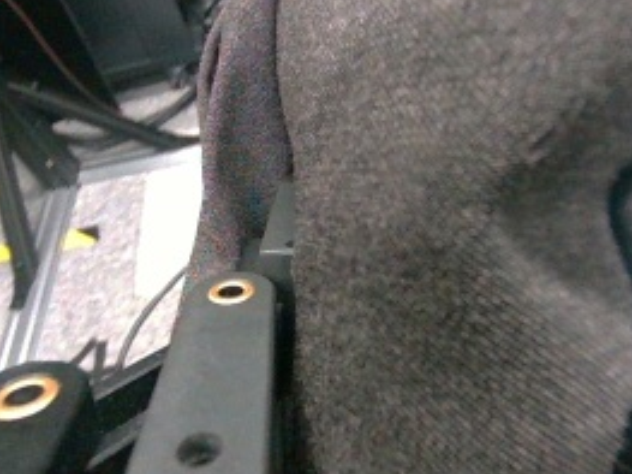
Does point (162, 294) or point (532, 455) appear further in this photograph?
point (162, 294)

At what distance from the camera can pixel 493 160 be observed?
5.3cm

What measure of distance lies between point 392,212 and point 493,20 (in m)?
0.02

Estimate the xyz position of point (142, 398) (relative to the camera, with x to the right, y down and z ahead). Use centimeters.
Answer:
(-2.4, 2.2, 7.5)

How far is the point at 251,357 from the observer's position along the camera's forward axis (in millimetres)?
68

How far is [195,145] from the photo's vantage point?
4.000ft

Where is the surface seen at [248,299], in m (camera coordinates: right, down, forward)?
(-0.010, 0.009, 0.080)

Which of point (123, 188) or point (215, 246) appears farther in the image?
point (123, 188)

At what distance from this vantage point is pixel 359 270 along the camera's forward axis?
6.6 centimetres

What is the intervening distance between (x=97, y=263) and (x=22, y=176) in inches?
11.76

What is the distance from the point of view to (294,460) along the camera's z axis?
0.08 meters

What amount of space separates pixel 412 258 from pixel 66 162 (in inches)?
50.20

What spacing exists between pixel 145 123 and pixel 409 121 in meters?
1.27

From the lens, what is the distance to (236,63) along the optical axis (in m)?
0.09

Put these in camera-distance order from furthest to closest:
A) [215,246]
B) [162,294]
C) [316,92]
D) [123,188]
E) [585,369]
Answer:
1. [123,188]
2. [162,294]
3. [215,246]
4. [316,92]
5. [585,369]

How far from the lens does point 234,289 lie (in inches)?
3.31

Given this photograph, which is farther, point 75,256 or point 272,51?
point 75,256

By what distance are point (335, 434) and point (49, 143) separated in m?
1.25

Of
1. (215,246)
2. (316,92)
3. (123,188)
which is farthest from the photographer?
(123,188)

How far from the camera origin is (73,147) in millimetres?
1249

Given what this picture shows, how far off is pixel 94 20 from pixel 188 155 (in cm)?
42.5

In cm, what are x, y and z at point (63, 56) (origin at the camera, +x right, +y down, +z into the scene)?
(-53.1, -38.2, 113.7)

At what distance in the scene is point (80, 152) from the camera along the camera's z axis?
4.123 ft
